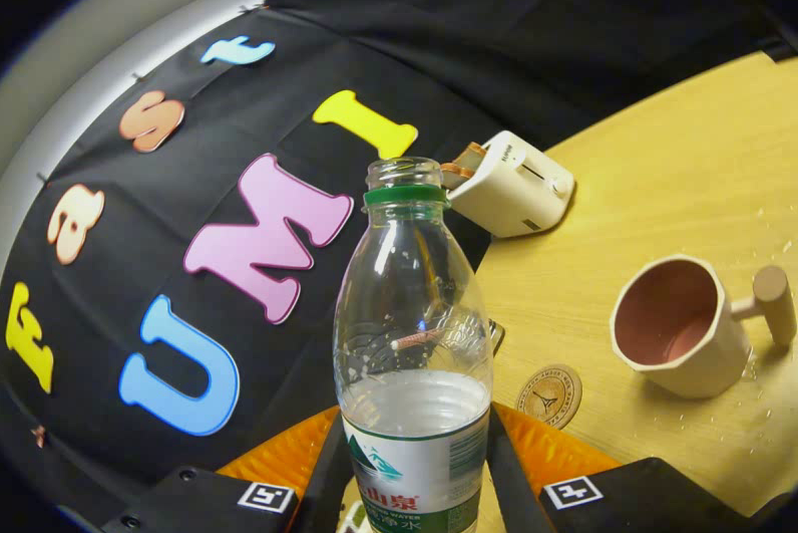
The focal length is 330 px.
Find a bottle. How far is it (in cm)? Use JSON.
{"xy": [410, 323], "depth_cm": 10.0}
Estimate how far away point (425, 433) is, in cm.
9.5
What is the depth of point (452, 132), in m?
0.92
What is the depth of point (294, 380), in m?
0.62
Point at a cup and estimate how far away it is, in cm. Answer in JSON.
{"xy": [678, 335], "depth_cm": 19.8}
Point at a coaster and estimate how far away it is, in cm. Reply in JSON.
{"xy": [548, 398], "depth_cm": 31.3}
